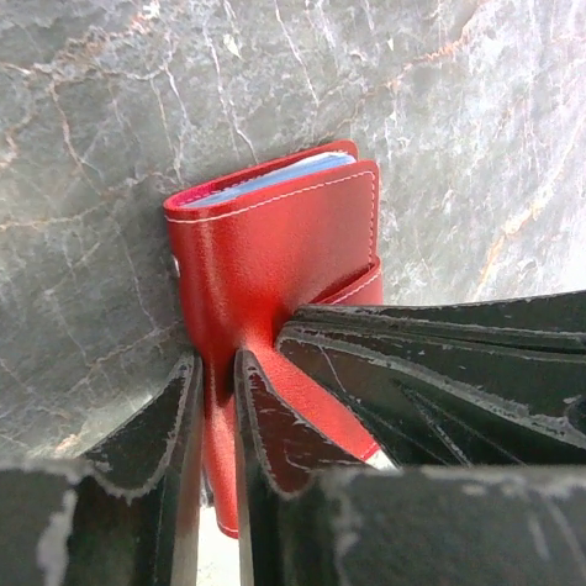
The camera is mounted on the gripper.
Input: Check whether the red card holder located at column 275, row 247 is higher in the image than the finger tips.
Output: yes
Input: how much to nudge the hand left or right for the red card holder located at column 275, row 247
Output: right by 1.6 cm
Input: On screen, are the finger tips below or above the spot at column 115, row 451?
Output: above
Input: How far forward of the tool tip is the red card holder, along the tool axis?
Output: 2.0 cm
